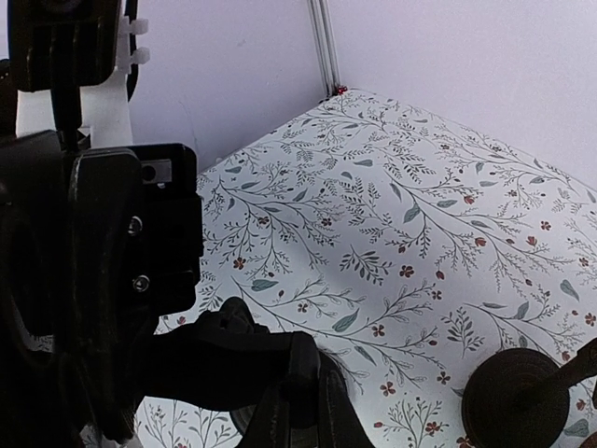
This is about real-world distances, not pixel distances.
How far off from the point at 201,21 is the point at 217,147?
0.864ft

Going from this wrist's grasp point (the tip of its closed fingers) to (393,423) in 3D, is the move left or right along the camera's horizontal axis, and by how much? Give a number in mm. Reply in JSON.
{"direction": "right", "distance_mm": 83}

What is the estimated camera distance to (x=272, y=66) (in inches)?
24.45

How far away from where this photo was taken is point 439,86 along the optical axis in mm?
508

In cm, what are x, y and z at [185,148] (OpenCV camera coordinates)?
(-4.5, -2.9, 11.8)

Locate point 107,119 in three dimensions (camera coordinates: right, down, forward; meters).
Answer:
(-0.073, -0.039, 0.101)

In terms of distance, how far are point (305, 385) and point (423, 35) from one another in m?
0.579

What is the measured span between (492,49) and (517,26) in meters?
0.061

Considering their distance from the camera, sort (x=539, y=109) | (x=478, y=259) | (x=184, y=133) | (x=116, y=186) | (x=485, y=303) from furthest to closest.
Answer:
(x=184, y=133), (x=539, y=109), (x=478, y=259), (x=485, y=303), (x=116, y=186)

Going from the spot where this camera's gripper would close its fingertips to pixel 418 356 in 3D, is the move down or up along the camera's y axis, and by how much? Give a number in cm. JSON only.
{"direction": "down", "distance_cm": 7.8}

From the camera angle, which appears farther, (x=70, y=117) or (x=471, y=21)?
(x=471, y=21)

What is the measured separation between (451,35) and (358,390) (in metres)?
0.531

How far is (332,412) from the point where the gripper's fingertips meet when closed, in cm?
2.7

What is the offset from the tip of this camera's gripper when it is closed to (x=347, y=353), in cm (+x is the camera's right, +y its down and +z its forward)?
(4.6, 7.8, 20.2)

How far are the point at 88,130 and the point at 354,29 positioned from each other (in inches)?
25.00

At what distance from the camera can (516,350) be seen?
24.1 cm

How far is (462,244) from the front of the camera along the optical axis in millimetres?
352

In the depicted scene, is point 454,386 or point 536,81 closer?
point 454,386

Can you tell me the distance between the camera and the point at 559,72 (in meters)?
0.311

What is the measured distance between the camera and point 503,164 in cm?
42.8

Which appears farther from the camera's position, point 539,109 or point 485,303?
point 539,109

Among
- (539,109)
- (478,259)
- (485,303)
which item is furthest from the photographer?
(539,109)

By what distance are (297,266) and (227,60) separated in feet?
1.409

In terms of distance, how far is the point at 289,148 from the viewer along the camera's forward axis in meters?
0.560

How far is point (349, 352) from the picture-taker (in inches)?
11.65

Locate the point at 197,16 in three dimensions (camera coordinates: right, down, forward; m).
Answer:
(-0.184, -0.370, 0.469)

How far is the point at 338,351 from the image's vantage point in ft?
0.981
